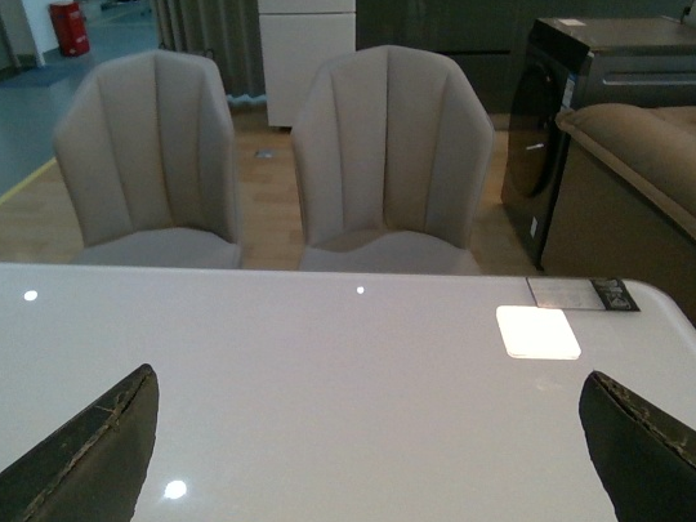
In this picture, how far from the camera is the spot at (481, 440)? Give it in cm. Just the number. 52.2
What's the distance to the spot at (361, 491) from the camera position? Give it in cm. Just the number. 46.7
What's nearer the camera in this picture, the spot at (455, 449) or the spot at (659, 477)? spot at (659, 477)
